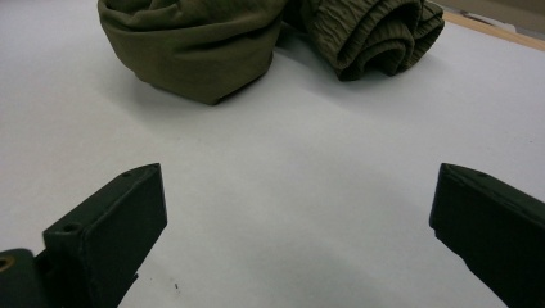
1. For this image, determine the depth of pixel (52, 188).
15cm
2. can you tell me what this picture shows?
a crumpled olive green piece of cloth with a gathered, ruffled part sits on a pale surface, with two dark gripper fingers in the foreground.
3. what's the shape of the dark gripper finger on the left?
blocky and angular
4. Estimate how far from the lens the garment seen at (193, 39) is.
16cm
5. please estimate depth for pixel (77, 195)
15cm
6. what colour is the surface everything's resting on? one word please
white
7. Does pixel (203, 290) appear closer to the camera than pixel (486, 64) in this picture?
yes
